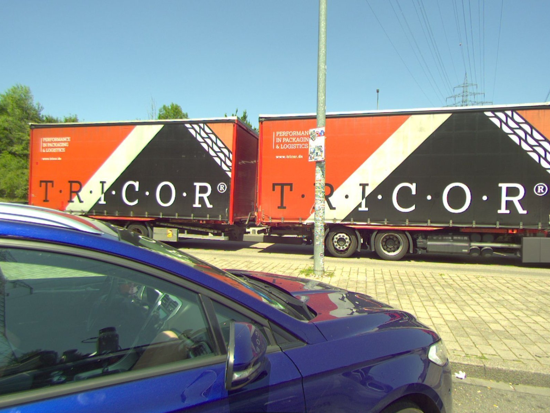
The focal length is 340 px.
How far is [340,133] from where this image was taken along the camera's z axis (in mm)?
9566

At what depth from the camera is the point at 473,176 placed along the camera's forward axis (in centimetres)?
887

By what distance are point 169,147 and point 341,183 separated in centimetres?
548

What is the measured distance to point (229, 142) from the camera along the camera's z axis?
37.2 ft

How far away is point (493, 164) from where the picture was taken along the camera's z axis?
8.75 meters

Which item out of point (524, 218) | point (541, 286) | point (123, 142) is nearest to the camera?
point (541, 286)

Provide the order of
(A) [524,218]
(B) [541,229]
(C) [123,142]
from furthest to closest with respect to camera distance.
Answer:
(C) [123,142] > (B) [541,229] > (A) [524,218]

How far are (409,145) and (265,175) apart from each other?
13.3 ft

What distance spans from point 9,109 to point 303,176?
44.4 metres

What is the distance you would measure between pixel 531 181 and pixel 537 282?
357cm

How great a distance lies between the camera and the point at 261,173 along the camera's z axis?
10.1m

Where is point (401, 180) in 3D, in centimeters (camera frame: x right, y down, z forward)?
(343, -68, 920)

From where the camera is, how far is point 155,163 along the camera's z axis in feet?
35.7

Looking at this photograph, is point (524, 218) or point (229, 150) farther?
point (229, 150)

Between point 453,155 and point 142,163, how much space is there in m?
9.25

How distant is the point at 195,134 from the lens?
10.6 m

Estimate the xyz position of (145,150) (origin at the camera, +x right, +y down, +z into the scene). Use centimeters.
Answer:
(-412, -169, 1078)

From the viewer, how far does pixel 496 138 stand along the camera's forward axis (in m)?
8.70

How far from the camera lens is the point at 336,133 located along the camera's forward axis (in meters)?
9.56

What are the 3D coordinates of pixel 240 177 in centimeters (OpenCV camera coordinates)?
(-105, -83, 1016)

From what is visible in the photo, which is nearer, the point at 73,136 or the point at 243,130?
the point at 243,130

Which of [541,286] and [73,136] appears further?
[73,136]

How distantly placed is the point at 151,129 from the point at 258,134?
12.0 feet
